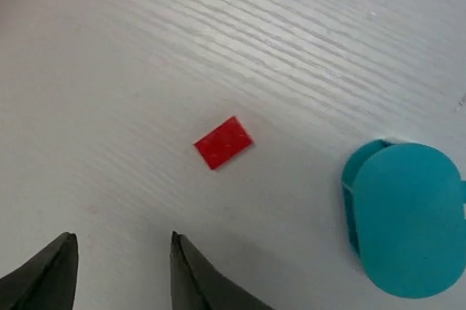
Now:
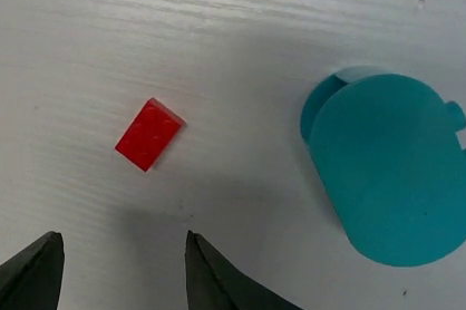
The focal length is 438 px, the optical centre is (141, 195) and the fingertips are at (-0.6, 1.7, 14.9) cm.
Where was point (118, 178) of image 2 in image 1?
[183, 171]
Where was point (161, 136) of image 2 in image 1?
[233, 146]
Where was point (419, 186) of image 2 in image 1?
[426, 237]
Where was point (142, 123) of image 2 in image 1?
[222, 131]
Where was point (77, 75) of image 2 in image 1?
[180, 80]
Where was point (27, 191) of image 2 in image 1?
[102, 159]
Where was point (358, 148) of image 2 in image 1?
[388, 195]
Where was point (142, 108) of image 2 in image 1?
[225, 120]
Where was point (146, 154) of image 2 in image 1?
[216, 157]
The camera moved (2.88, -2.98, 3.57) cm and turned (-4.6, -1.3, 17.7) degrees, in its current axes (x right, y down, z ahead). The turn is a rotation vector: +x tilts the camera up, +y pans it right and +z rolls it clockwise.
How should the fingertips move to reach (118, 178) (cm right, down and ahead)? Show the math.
Match in image 1: (183, 171)
Lens distortion: small
Without the rotation = (183, 171) rotated by (4.6, 1.3, -17.7) degrees = (178, 123)
Disparity in x = 178 - 118 = 60 px
Pixels from centre = 178 - 141 = 37 px
Depth = (focal length * move right - pixels from centre * move ahead) / disparity = (438 * 2.88 - 37 * 3.57) / 60 = (1261.44 - 132.09) / 60 = 1129.35 / 60 = 18.8 cm
Right of the camera = (x - centre x) * depth / focal length = (118 - 141) * 18.8 / 438 = -1.0 cm
Down from the camera = (y - centre y) * depth / focal length = (178 - 195) * 18.8 / 438 = -0.7 cm
Offset = (right, down, depth) - fingertips = (-1.0, -0.7, 18.8) - (-0.6, 1.7, 14.9) = (-0.4, -2.4, 3.9) cm
Between the fingers? no
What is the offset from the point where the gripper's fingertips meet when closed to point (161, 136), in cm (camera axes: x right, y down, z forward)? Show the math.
Match in image 1: (233, 146)
Lens distortion: small
Without the rotation = (233, 146) rotated by (4.6, 1.3, -17.7) degrees = (220, 82)
Disparity in x = 220 - 161 = 59 px
Pixels from centre = 220 - 141 = 79 px
Depth = (focal length * move right - pixels from centre * move ahead) / disparity = (438 * 2.88 - 79 * 3.57) / 59 = (1261.44 - 282.03) / 59 = 979.41 / 59 = 16.6 cm
Right of the camera = (x - centre x) * depth / focal length = (161 - 141) * 16.6 / 438 = 0.8 cm
Down from the camera = (y - centre y) * depth / focal length = (136 - 195) * 16.6 / 438 = -2.2 cm
Offset = (right, down, depth) - fingertips = (0.8, -2.2, 16.6) - (-0.6, 1.7, 14.9) = (1.4, -3.9, 1.7) cm
Between the fingers? no
